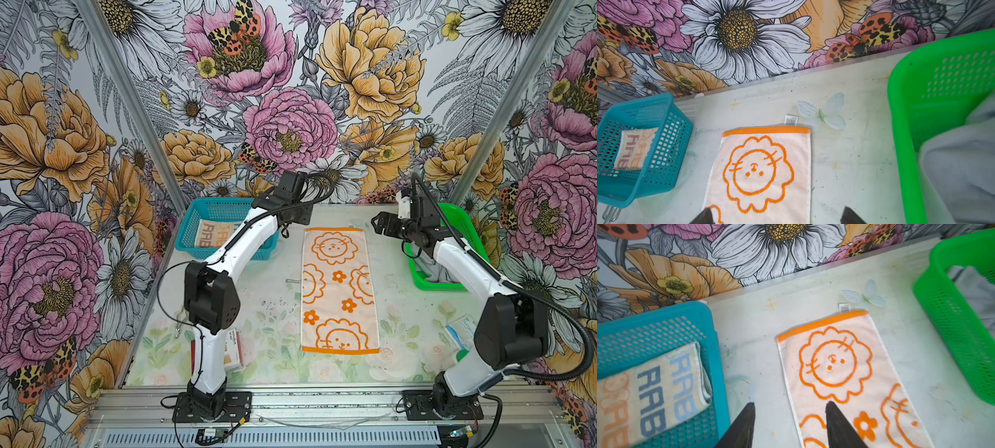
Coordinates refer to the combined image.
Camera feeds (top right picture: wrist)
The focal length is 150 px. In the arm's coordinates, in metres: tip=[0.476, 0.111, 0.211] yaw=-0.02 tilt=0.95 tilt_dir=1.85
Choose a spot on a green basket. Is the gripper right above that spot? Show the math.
Green basket: pixel (902, 104)
Where the gripper would land: (819, 206)
Gap right in the picture ≈ 0.128 m
Gap up in the picture ≈ 0.109 m
Picture right, in the arm's axes = (cos(yaw), sin(yaw)) = (cos(-0.02), sin(-0.02)) = (1.000, -0.020)
Picture up, in the arm's axes = (-sin(yaw), cos(yaw)) = (0.020, 1.000)
Move = gap right · picture right + gap up · picture up = 0.128 · (1.000, -0.020) + 0.109 · (0.020, 1.000) = (0.130, 0.106) m
New position = tip + move = (0.476, 0.111) + (0.130, 0.106) = (0.606, 0.217) m
Distance to move = √(0.130² + 0.106²) = 0.168 m
Lined up (within 0.02 m)? 0.168 ≥ 0.02, so no
